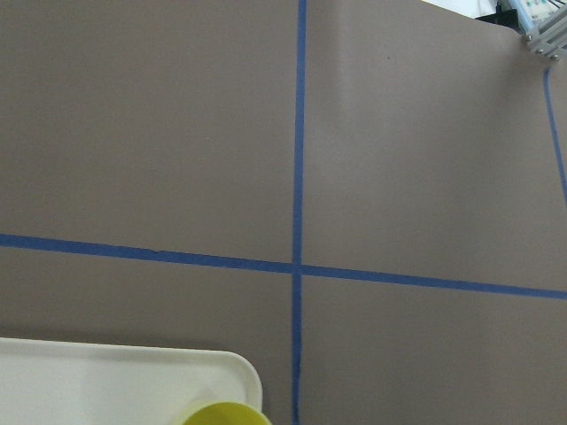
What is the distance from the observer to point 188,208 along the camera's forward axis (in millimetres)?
382

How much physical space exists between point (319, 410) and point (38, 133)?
348 mm

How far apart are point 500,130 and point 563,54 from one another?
203 mm

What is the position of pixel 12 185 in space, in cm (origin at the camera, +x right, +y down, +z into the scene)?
(-22.3, -2.4, 33.9)

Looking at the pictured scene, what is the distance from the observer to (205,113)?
41.4 cm

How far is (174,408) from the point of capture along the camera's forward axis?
333 millimetres

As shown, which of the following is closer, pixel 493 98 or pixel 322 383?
pixel 322 383

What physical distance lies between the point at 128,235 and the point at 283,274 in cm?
14.5

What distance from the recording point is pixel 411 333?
425 millimetres

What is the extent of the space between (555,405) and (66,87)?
2.001 feet

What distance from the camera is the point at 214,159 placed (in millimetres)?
404

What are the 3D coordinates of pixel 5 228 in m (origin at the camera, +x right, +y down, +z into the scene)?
(-0.223, 0.011, 0.328)

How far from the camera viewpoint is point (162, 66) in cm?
41.3

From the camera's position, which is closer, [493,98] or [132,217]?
[132,217]

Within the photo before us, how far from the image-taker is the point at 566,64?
0.648 m

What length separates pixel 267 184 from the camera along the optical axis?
0.416m

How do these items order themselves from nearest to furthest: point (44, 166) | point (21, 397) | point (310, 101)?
point (21, 397)
point (44, 166)
point (310, 101)

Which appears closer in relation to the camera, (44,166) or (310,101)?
(44,166)

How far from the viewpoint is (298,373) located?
37.5 centimetres

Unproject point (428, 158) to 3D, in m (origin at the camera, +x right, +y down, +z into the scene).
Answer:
(0.174, -0.068, 0.497)

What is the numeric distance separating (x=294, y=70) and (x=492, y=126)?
28.3 centimetres

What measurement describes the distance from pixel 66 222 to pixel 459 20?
57.3 cm

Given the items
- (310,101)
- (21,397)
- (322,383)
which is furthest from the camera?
(310,101)
